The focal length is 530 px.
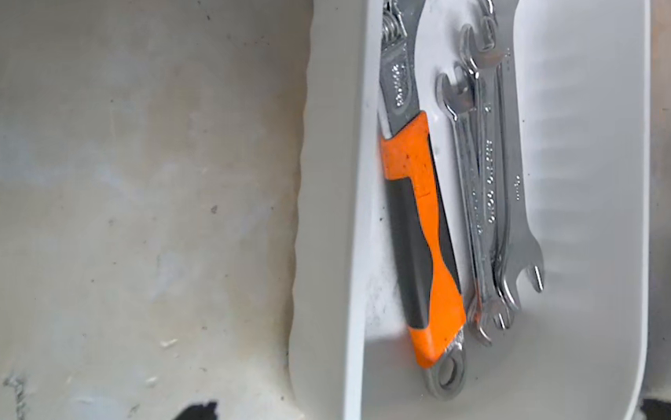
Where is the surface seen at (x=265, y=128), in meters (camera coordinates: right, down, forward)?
(-0.025, -0.030, 0.207)

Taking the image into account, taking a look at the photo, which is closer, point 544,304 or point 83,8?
point 83,8

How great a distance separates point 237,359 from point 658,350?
304 mm

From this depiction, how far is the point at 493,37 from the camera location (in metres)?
0.245

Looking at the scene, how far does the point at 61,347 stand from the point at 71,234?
0.102 feet

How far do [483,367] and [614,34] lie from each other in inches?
6.46

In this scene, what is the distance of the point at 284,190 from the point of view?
21.3 centimetres

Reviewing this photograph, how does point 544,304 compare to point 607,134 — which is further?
point 544,304

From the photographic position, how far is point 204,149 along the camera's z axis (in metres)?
0.198

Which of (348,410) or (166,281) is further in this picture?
(166,281)

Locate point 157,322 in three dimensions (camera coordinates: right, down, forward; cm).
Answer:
(-5.5, 3.2, 19.6)

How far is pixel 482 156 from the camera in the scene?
247 mm

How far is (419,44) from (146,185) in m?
0.124

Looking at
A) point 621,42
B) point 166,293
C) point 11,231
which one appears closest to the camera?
point 11,231

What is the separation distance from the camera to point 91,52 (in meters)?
0.180

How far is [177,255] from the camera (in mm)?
197

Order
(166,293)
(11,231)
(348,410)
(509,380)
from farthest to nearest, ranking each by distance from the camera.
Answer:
(509,380) → (166,293) → (11,231) → (348,410)

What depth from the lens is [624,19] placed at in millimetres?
221

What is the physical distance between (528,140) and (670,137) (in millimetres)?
176

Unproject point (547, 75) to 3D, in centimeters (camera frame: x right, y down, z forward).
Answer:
(11.1, -6.6, 25.6)

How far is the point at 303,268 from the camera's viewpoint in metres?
0.200

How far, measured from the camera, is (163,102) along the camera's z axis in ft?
0.625

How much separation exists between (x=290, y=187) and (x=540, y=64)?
146 millimetres
